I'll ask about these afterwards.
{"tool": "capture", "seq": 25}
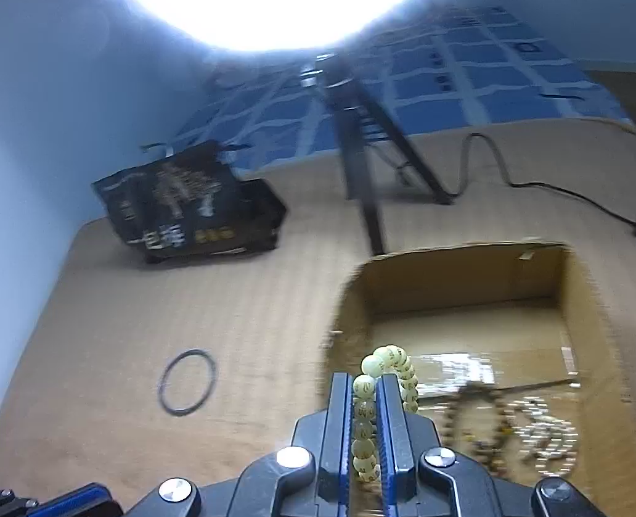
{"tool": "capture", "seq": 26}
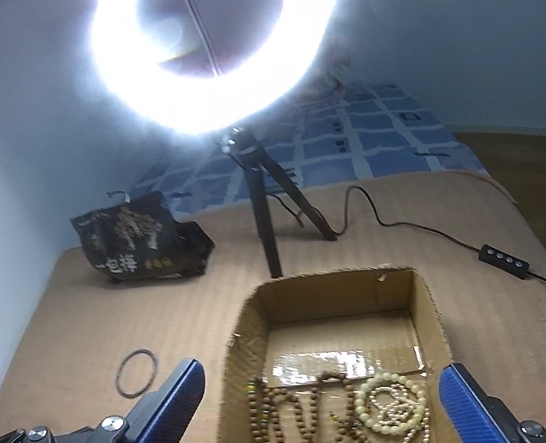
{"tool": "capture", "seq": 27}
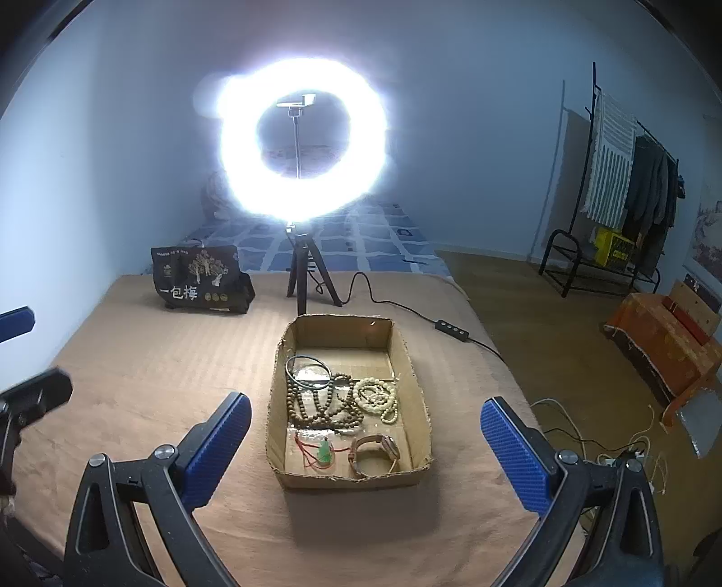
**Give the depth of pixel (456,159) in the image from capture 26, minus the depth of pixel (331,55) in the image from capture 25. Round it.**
27 cm

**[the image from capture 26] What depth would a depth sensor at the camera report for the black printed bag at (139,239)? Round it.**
approx. 44 cm

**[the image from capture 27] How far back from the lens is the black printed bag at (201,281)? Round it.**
approx. 50 cm

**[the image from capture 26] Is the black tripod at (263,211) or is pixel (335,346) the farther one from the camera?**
the black tripod at (263,211)

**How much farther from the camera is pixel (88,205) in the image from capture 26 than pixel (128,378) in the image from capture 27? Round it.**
44 cm

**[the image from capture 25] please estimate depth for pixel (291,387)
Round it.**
approx. 30 cm

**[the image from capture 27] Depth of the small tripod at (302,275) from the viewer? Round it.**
approx. 50 cm

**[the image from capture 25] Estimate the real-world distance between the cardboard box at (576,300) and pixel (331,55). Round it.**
approx. 27 cm

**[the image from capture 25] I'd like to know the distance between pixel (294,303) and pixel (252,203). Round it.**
approx. 12 cm

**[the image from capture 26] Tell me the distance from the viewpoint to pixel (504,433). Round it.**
approx. 5 cm

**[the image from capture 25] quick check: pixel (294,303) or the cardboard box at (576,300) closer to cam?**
the cardboard box at (576,300)

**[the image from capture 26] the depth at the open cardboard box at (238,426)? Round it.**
approx. 20 cm

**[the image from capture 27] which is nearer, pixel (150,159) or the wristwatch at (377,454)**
the wristwatch at (377,454)

